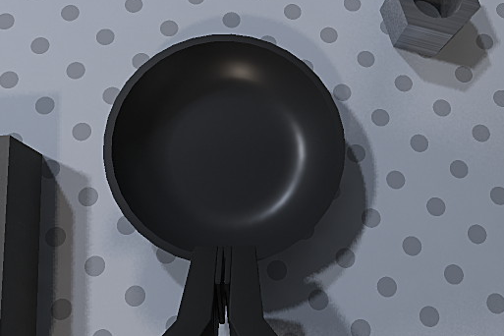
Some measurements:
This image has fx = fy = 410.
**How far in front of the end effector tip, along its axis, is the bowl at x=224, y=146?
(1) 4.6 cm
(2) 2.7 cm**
(1)

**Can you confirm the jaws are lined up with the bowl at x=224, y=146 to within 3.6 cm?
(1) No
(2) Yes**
(2)

